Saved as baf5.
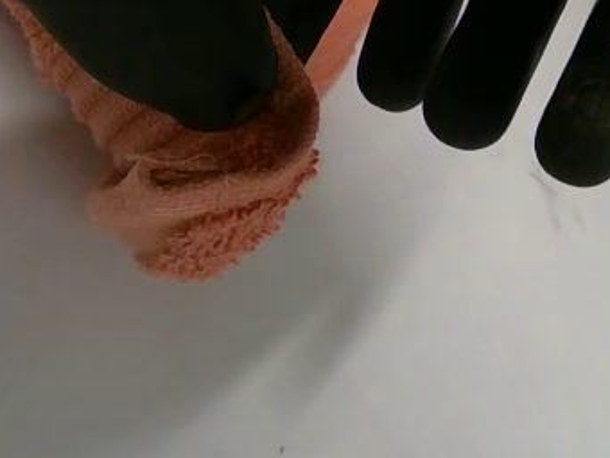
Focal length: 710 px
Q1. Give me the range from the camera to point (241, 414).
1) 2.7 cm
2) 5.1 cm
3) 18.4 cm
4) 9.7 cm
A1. 3

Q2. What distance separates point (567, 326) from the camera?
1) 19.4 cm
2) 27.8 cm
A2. 2

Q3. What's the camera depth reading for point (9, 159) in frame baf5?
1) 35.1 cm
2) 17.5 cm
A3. 2

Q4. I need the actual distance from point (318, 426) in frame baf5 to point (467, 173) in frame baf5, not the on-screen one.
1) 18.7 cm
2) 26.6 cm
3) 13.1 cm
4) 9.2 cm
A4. 3

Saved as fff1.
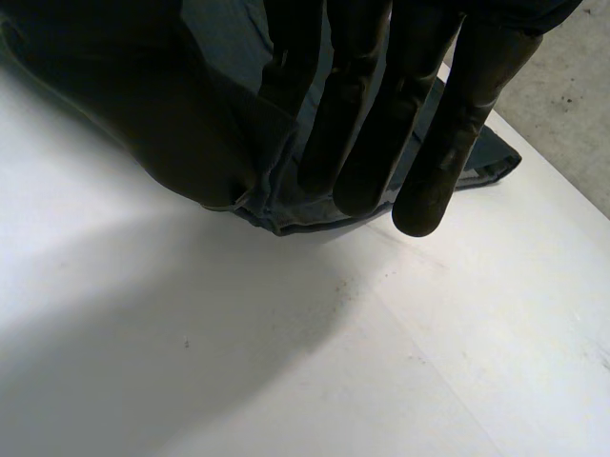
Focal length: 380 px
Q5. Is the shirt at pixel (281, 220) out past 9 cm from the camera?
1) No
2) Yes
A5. 2

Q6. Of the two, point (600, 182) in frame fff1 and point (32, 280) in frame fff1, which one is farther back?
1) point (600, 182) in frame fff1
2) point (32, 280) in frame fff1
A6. 1

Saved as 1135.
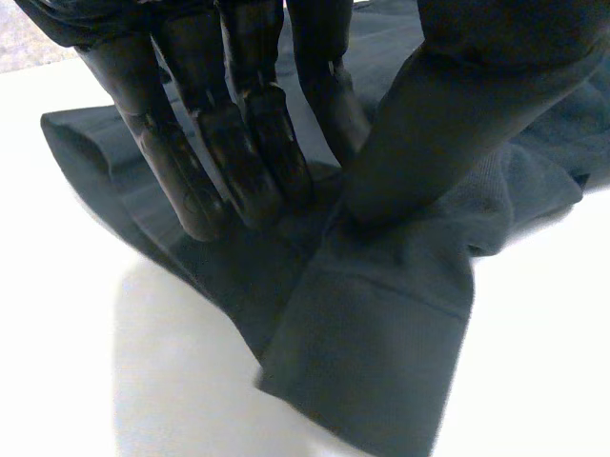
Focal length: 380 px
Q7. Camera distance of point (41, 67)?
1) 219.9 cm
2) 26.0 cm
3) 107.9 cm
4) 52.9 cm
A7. 4

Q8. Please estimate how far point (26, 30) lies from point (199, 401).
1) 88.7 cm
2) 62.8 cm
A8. 2

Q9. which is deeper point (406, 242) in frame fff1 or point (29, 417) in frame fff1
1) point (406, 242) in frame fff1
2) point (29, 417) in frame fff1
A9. 1

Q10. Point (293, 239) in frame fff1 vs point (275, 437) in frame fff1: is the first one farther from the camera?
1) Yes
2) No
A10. 1

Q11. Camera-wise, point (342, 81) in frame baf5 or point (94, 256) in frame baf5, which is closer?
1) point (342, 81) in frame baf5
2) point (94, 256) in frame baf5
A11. 2

